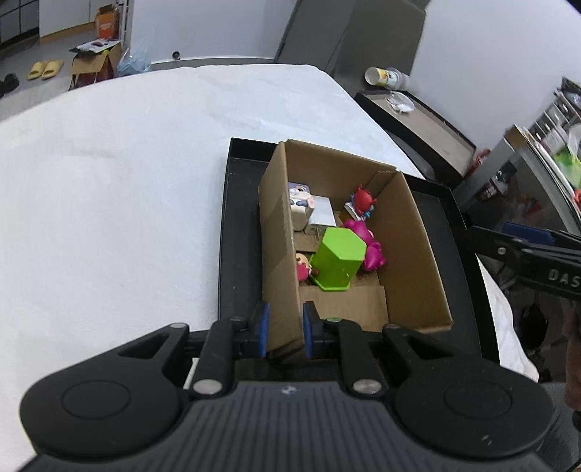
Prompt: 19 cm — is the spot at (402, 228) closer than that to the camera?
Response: no

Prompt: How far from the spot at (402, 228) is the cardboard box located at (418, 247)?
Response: 3 cm

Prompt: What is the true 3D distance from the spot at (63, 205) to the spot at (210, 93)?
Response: 33 cm

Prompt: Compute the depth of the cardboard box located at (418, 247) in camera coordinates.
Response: 27 cm

